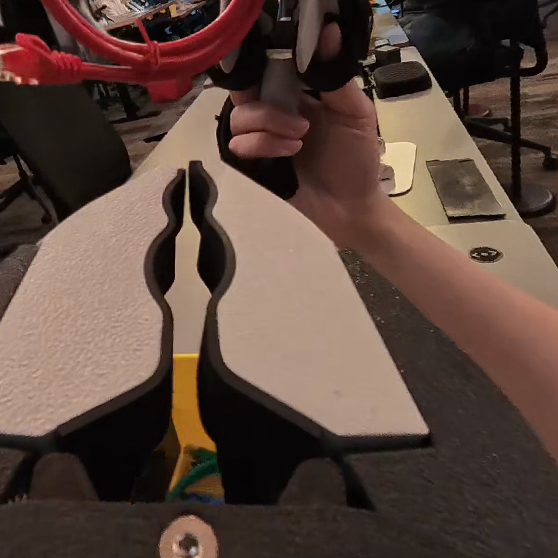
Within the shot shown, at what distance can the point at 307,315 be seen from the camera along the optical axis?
0.085m

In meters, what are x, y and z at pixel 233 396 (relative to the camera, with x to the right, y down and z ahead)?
(-0.007, 0.016, 0.073)

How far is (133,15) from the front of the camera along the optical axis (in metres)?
4.019

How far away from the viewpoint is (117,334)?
0.076 m

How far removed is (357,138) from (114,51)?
162mm

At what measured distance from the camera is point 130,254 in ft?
0.296

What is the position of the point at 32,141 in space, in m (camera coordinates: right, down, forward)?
(-0.675, -0.376, 1.227)

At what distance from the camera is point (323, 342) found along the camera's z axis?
8.1 centimetres

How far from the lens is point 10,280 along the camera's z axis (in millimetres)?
81

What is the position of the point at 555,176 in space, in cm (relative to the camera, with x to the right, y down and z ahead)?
(107.8, -44.2, 218.4)

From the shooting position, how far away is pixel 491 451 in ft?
0.238

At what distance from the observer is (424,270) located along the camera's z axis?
12.70 inches

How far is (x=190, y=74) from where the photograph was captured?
0.202 meters
